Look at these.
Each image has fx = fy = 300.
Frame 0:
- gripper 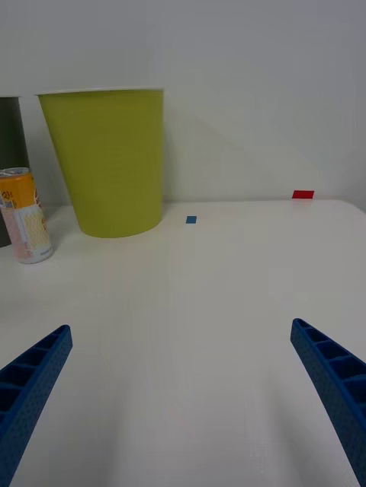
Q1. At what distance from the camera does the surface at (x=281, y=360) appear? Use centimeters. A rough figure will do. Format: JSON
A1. {"result_cm": 27}

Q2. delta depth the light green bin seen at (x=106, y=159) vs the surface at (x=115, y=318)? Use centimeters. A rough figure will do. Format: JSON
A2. {"result_cm": 12}

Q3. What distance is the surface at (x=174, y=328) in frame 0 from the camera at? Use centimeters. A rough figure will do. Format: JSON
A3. {"result_cm": 31}

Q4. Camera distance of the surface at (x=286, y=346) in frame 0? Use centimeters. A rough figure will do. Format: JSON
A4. {"result_cm": 28}

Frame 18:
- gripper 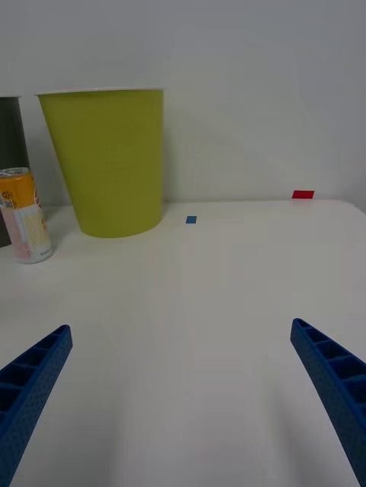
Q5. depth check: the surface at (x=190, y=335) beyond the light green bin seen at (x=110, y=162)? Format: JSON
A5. {"result": false}

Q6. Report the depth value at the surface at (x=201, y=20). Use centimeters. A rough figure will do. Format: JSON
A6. {"result_cm": 50}

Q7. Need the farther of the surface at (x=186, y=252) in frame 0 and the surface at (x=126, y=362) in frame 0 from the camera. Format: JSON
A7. {"result": "surface at (x=186, y=252) in frame 0"}

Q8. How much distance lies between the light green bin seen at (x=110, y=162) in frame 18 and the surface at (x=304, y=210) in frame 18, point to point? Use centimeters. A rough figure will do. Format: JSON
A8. {"result_cm": 38}

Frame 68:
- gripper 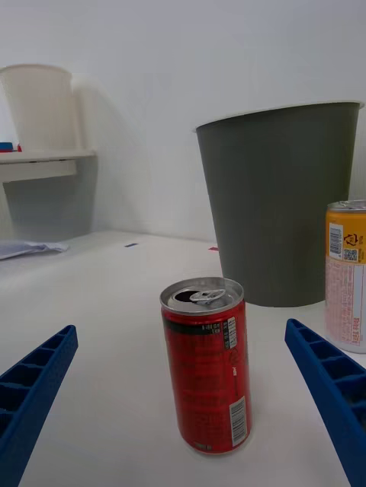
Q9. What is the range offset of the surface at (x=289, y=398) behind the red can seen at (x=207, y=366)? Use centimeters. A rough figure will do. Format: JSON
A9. {"result_cm": 6}

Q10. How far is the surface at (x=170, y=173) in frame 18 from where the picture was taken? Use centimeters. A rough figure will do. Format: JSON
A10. {"result_cm": 64}

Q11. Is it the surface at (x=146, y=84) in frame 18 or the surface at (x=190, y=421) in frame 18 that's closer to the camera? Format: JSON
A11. {"result": "surface at (x=190, y=421) in frame 18"}

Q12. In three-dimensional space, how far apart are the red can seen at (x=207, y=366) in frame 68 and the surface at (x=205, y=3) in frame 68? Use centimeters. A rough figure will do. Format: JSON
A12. {"result_cm": 67}

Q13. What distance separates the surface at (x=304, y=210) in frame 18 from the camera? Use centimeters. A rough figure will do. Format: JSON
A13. {"result_cm": 58}

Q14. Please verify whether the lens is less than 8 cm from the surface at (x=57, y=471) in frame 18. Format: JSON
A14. {"result": false}

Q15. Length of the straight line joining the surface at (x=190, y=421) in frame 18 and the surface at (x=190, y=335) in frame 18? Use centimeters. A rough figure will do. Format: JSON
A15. {"result_cm": 9}

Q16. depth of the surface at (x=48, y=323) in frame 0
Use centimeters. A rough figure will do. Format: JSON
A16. {"result_cm": 32}

